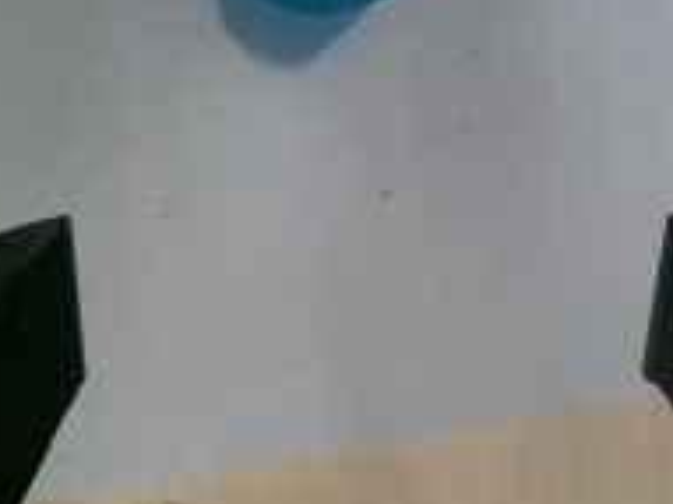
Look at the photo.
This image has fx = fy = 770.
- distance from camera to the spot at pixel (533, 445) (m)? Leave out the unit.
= 0.324
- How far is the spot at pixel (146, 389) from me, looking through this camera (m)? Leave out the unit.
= 0.291
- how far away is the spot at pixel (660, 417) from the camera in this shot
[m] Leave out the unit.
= 0.326
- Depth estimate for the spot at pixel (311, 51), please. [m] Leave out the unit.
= 0.275
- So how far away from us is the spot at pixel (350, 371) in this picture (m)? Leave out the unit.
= 0.299
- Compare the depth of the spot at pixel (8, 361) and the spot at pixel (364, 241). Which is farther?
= spot at pixel (364, 241)
